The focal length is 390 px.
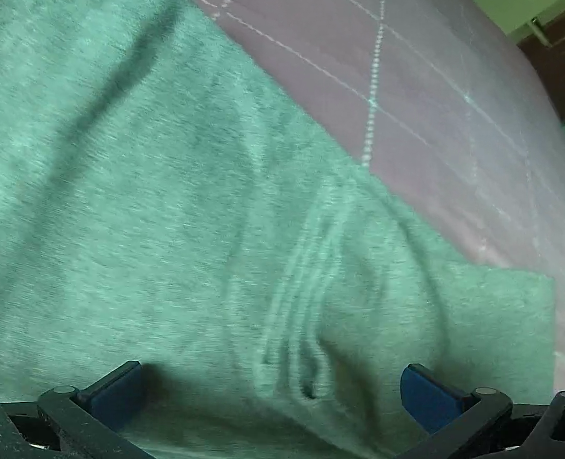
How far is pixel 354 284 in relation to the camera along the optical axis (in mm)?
203

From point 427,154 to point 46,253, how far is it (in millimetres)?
303

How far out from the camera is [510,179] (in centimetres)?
42.6

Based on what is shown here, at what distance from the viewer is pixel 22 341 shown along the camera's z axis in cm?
11.3

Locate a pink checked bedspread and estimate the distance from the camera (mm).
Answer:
[406,43], 405 mm

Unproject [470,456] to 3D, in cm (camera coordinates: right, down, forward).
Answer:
(4.2, 4.8, 6.8)

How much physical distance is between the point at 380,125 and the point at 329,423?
0.231 meters

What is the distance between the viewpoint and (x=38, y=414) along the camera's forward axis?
0.253 feet

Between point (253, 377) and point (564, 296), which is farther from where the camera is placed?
point (564, 296)

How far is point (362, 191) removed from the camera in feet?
0.773

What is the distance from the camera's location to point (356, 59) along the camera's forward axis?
0.328 meters

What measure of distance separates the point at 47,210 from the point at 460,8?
0.962 meters

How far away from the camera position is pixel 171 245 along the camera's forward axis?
15.8 cm

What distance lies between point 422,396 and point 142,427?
10.2cm

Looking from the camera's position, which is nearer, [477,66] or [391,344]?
[391,344]

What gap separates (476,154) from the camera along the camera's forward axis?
15.35 inches

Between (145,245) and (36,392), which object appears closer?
(36,392)

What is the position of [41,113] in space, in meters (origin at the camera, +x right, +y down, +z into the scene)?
(-0.106, -0.055, 0.146)
